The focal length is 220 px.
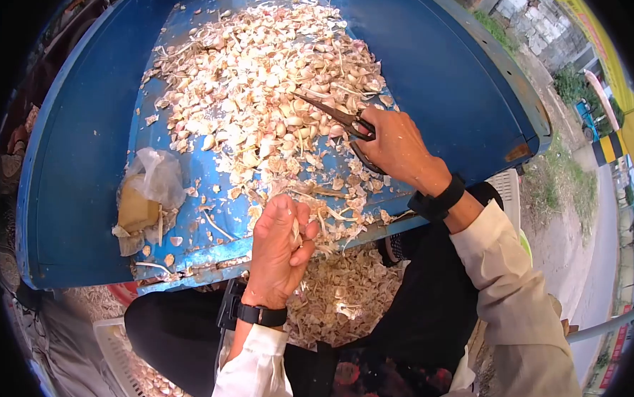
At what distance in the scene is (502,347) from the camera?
0.134 metres

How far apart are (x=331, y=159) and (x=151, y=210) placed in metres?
0.316

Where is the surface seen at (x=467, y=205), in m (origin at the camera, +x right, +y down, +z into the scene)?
(0.173, 0.005, 0.209)

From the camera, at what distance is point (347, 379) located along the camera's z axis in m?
0.262

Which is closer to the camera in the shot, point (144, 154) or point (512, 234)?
point (512, 234)

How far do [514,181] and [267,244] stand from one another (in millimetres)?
854

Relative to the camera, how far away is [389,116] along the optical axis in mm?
239

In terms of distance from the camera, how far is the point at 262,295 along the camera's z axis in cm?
22.0

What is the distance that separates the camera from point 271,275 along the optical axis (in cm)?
22.2

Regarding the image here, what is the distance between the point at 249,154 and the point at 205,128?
115 millimetres

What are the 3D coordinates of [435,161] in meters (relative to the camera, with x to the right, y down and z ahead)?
(0.143, -0.046, 0.233)

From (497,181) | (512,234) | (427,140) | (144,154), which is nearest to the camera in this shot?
(512,234)

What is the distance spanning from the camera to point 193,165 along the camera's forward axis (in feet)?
1.152

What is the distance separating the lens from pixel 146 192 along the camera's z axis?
25.2 cm

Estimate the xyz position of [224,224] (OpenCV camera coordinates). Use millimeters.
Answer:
(-147, 40, 325)

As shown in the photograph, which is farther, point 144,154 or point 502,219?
point 144,154

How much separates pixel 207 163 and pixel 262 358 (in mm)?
319

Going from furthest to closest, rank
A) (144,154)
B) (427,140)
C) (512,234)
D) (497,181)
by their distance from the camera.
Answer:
(497,181)
(427,140)
(144,154)
(512,234)

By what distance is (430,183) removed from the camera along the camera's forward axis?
22.2 cm

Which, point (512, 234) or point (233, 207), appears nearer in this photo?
point (512, 234)

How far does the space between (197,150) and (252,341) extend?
331 millimetres

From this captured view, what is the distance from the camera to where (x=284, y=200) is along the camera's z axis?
8.89 inches

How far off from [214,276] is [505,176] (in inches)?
37.84
